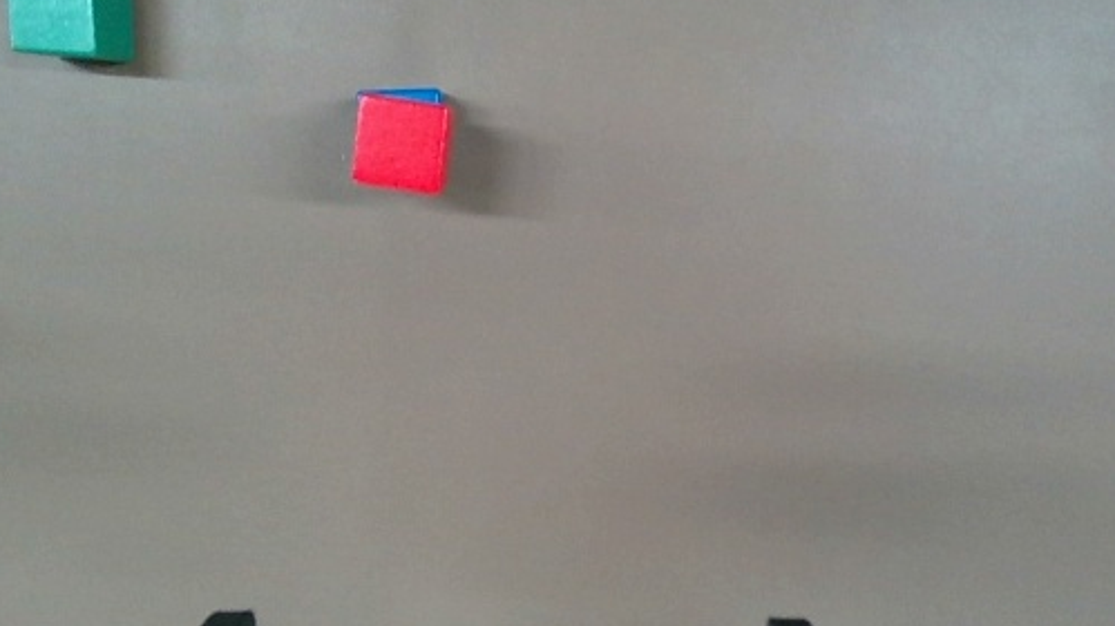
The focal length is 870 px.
* **estimated width of the red block:** 0.052 meters
